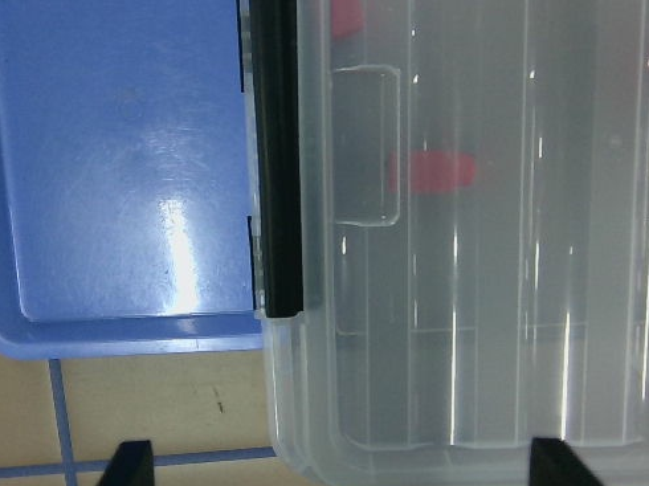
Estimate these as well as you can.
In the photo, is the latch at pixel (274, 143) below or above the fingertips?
above
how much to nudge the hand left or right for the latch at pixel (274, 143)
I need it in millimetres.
left 24 mm
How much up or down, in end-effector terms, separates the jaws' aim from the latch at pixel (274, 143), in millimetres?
up 83 mm
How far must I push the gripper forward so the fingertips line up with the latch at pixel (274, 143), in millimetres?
173 mm
